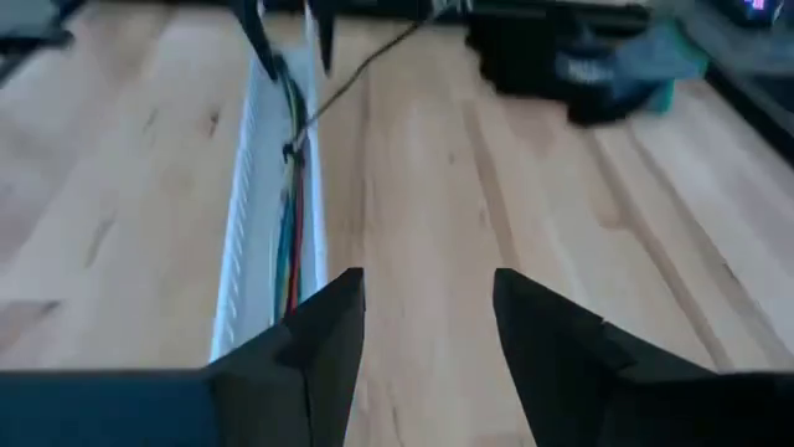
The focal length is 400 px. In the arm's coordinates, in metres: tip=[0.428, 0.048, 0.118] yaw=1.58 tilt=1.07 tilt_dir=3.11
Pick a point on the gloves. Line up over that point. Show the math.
Gloves: pixel (583, 56)
Going straight down, the gripper lands at: (399, 419)
Offset right in the image: about 0.209 m
Offset up in the image: about 0.378 m
Image right, in the arm's axes = (cos(yaw), sin(yaw)) = (cos(1.58), sin(1.58)) = (-0.009, 1.000)
Image up, in the arm's axes = (-sin(yaw), cos(yaw)) = (-1.000, -0.009)
Move = offset right * image right + offset up * image up = 0.209 * (-0.009, 1.000) + 0.378 * (-1.000, -0.009) = (-0.380, 0.206) m
New position = tip + move = (0.428, 0.048) + (-0.380, 0.206) = (0.048, 0.254) m
Length of the move = sqrt((-0.380)^2 + 0.206^2) = 0.432 m
Lined up before moving (within 0.02 m)? 0.432 >= 0.02, so no
